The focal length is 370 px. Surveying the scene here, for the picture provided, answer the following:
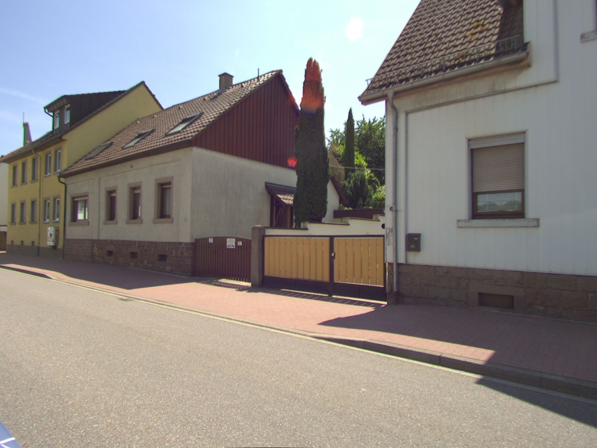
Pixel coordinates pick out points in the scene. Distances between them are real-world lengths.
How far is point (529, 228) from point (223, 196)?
10.0m

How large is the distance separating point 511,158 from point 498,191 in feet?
2.05

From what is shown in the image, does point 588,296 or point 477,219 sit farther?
point 477,219

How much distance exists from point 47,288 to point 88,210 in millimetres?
11704

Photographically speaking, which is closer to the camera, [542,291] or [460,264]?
[542,291]

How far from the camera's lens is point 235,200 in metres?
14.5

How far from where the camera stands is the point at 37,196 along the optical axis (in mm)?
22737

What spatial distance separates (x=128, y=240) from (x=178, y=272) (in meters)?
3.87

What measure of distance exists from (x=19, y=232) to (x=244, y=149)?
795 inches

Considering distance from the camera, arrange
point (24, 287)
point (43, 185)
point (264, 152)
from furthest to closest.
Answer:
point (43, 185) > point (264, 152) > point (24, 287)

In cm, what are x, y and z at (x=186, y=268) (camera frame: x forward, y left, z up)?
(1287, 395, -153)

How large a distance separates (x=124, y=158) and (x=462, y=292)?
13.4 m

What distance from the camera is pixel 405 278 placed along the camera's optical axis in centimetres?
820

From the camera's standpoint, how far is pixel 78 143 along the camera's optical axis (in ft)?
66.8

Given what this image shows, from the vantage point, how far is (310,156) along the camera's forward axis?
13208mm

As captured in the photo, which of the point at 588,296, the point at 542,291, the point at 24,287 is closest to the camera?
the point at 588,296

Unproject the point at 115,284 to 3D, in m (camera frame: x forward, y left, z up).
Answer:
(11.46, 5.84, -1.86)

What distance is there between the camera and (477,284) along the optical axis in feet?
24.2

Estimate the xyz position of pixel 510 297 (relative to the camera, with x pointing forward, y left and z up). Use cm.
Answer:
(718, -390, -131)

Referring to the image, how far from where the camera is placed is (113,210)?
56.4 ft

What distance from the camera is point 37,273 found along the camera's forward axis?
13368mm

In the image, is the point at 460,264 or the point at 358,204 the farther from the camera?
the point at 358,204

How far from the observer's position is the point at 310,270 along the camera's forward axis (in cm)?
984
